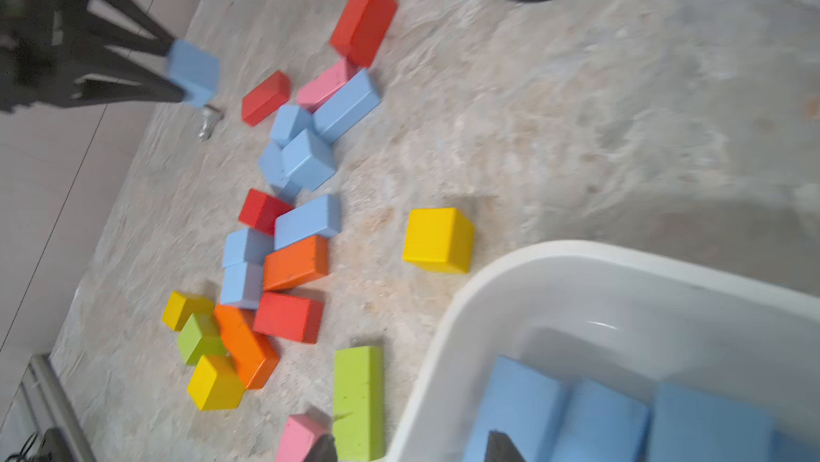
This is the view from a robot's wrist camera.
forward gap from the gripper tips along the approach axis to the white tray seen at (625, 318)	7.0 centimeters
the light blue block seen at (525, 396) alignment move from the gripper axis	4.8 centimeters right, 3.6 centimeters down
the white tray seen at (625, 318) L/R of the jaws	Right
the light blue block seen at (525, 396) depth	15.5 centimeters
